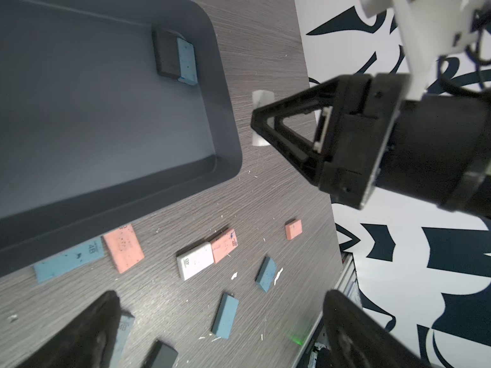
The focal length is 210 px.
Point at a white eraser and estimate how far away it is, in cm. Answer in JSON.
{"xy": [194, 261], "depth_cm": 24.4}
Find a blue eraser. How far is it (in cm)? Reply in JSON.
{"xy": [223, 322], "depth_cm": 26.8}
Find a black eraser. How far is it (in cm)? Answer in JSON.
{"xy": [164, 38], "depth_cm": 23.4}
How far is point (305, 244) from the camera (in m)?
0.45
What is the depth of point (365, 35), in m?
0.48
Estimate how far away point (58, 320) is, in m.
0.16
